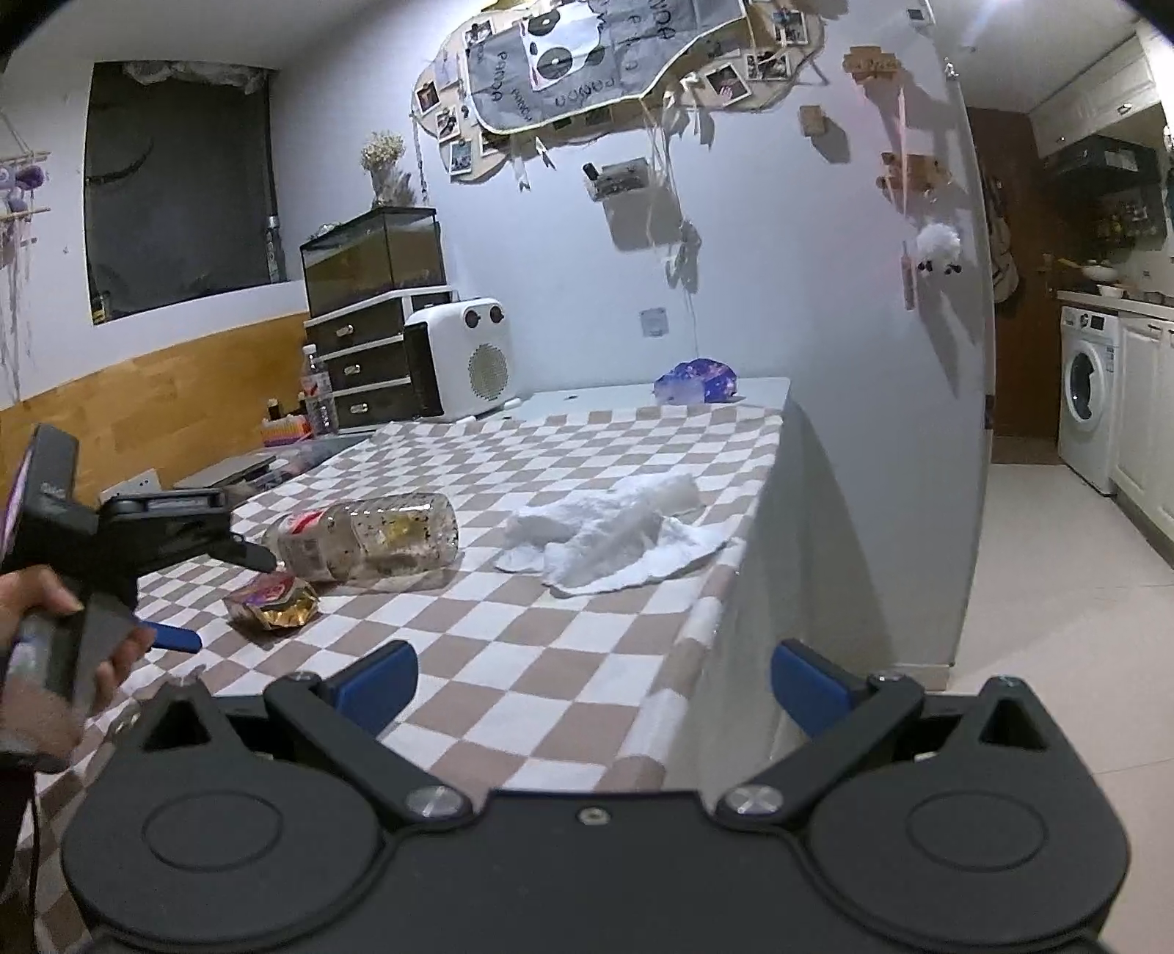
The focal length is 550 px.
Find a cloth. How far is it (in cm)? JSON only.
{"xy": [596, 541], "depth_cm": 38.0}
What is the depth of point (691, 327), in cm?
103.8
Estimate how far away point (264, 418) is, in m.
1.281
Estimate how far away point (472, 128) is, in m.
1.012
